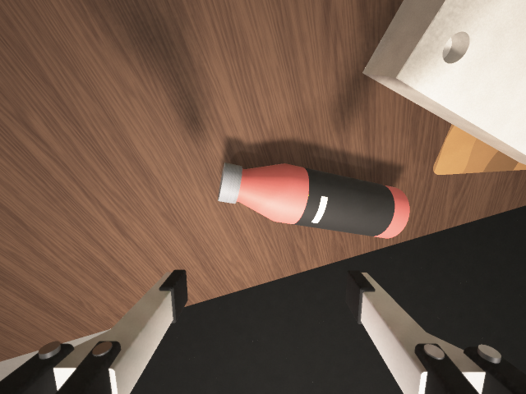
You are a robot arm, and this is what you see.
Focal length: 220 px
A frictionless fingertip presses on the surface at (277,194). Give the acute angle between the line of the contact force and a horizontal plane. About 59°.
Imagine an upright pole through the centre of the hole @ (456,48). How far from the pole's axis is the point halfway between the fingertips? About 15.2cm.
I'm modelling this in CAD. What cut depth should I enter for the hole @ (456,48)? About 1.2cm.
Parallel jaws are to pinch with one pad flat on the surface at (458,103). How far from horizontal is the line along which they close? About 90°.
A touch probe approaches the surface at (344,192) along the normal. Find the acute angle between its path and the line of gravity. About 51°.
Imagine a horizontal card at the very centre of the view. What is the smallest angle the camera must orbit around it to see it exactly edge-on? About 57°.
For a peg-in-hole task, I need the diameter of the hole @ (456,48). About 1.5cm.
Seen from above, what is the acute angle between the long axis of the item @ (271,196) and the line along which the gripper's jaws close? About 16°.
